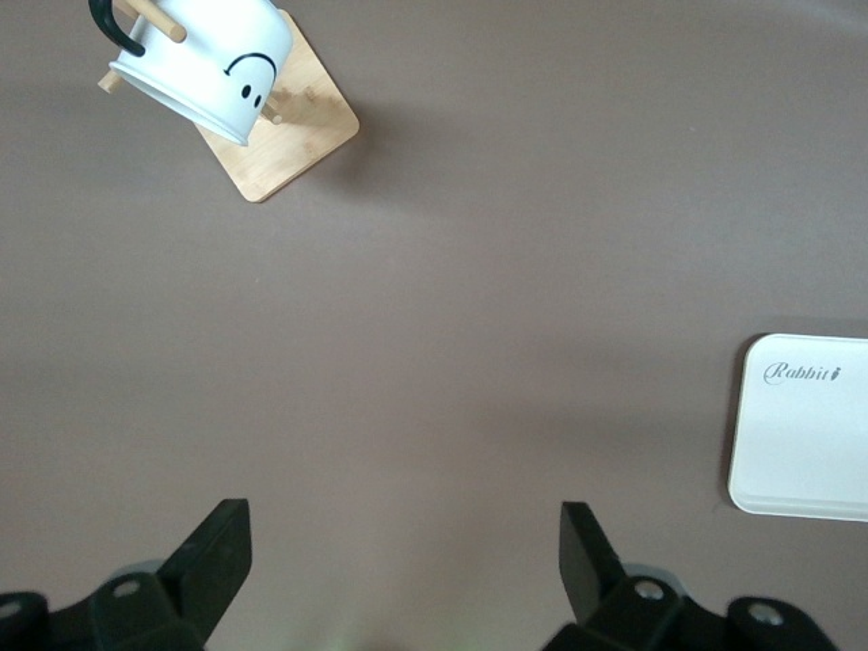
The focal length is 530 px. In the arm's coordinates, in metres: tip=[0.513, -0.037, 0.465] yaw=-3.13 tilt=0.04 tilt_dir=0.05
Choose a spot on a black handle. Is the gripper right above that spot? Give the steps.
Black handle: at (133, 50)
Where the gripper would land: (446, 347)
Gap right in the picture ≈ -0.175 m
Gap up in the picture ≈ 0.220 m
Picture right, in the arm's axes = (cos(yaw), sin(yaw)) = (cos(-3.13), sin(-3.13)) = (-1.000, -0.012)
Picture up, in the arm's axes = (-sin(yaw), cos(yaw)) = (0.012, -1.000)
Move = gap right * picture right + gap up * picture up = -0.175 * (-1.000, -0.012) + 0.220 * (0.012, -1.000) = (0.178, -0.218) m
New position = tip + move = (0.513, -0.037) + (0.178, -0.218) = (0.691, -0.255) m
Length of the move = sqrt(0.178^2 + (-0.218)^2) = 0.281 m
Lined up (within 0.02 m)? 0.281 >= 0.02, so no
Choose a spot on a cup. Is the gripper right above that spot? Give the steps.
Cup: at (214, 77)
Where the gripper would land: (446, 347)
Gap right in the picture ≈ -0.136 m
Gap up in the picture ≈ 0.211 m
Picture right, in the arm's axes = (cos(yaw), sin(yaw)) = (cos(-3.13), sin(-3.13)) = (-1.000, -0.012)
Picture up, in the arm's axes = (-sin(yaw), cos(yaw)) = (0.012, -1.000)
Move = gap right * picture right + gap up * picture up = -0.136 * (-1.000, -0.012) + 0.211 * (0.012, -1.000) = (0.139, -0.209) m
New position = tip + move = (0.513, -0.037) + (0.139, -0.209) = (0.652, -0.246) m
Length of the move = sqrt(0.139^2 + (-0.209)^2) = 0.251 m
Lined up (within 0.02 m)? 0.251 >= 0.02, so no
